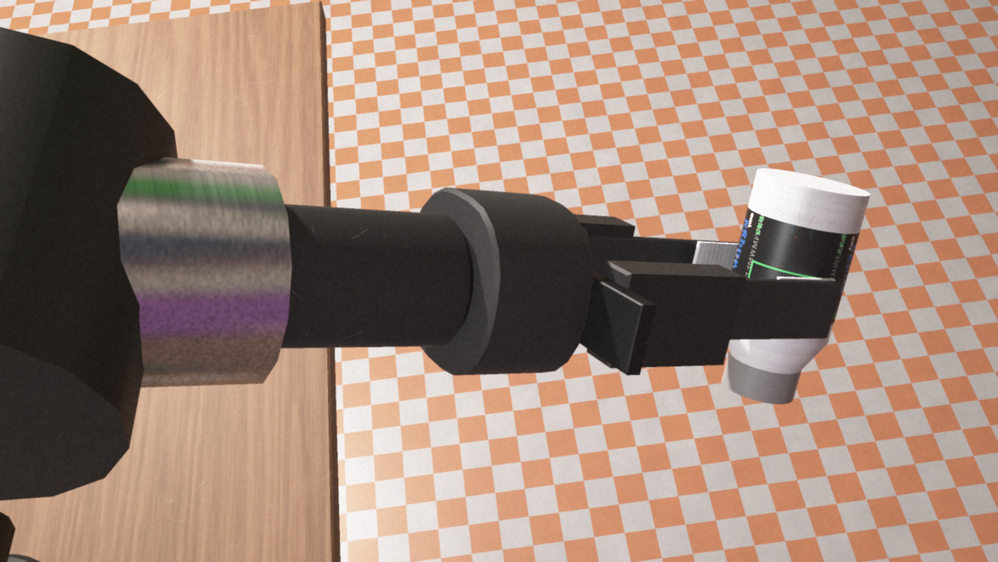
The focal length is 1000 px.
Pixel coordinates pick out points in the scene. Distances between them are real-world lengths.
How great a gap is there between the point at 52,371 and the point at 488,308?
0.13 m

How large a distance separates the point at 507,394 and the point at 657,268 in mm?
1453

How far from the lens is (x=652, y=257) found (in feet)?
1.30

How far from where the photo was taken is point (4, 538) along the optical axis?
63.4 cm

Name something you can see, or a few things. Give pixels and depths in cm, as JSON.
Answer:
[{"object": "bottle", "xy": [790, 246], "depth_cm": 38.0}]

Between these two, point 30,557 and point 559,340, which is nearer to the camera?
point 559,340

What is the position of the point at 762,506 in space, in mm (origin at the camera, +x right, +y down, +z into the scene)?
(426, 365, 1616)

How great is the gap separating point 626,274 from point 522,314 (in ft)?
0.12

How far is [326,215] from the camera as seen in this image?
0.961 ft

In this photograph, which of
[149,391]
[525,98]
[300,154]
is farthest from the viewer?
[525,98]

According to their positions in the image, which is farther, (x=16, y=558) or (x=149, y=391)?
(x=149, y=391)

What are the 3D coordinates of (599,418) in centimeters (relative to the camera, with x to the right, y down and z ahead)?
(17.3, 23.7, 172.7)

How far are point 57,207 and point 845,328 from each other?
1.74 metres

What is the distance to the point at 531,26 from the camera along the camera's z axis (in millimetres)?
2358

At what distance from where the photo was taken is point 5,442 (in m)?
0.24

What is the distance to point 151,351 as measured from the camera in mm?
255

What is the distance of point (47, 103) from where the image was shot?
24.4cm

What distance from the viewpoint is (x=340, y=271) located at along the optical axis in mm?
285
